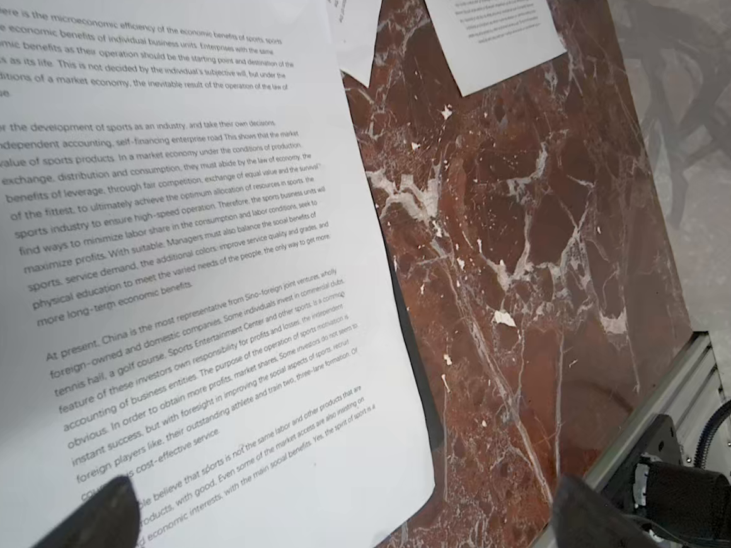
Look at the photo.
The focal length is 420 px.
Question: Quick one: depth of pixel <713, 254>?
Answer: 610mm

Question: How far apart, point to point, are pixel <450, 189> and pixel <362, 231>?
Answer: 99mm

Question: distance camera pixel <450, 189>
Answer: 323mm

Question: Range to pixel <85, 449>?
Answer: 162mm

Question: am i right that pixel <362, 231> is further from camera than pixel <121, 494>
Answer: yes

